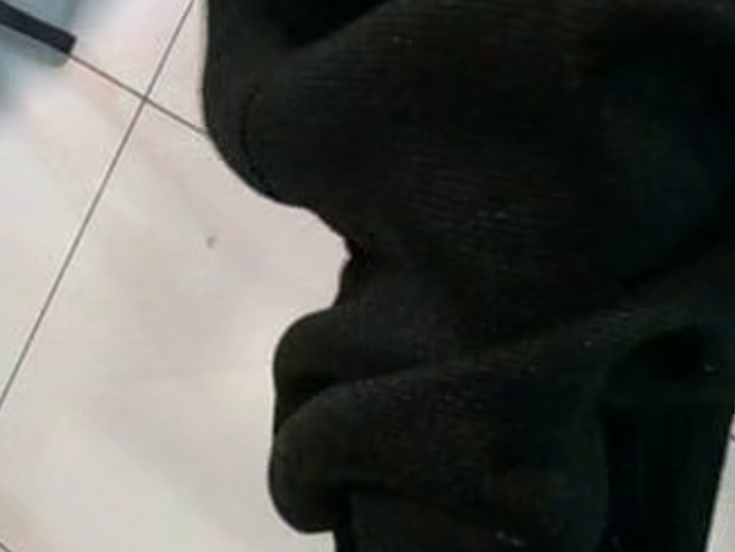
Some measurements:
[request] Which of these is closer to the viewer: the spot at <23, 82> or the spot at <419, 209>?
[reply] the spot at <419, 209>
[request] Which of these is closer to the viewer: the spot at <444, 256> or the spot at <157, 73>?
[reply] the spot at <444, 256>
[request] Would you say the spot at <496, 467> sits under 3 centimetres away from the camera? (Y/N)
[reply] N
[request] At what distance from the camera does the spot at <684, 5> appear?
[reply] roughly 6.1 centimetres
